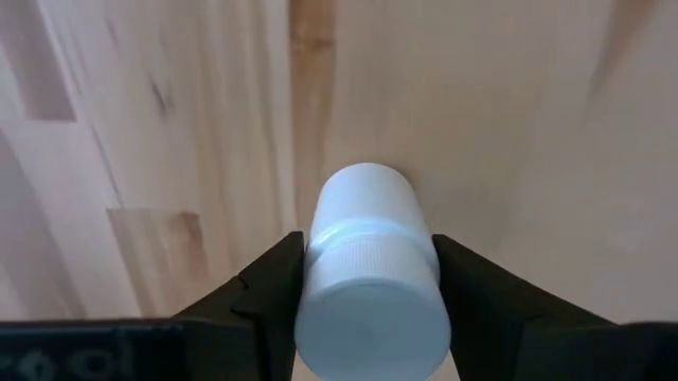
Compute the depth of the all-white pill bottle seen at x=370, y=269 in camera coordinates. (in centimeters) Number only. 7.2
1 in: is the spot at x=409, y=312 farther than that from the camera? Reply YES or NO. YES
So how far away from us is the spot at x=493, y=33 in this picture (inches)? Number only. 4.4
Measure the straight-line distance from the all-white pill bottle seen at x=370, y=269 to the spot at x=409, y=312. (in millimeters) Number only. 13
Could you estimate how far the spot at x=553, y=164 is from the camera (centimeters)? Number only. 12.9
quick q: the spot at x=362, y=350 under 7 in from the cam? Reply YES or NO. YES
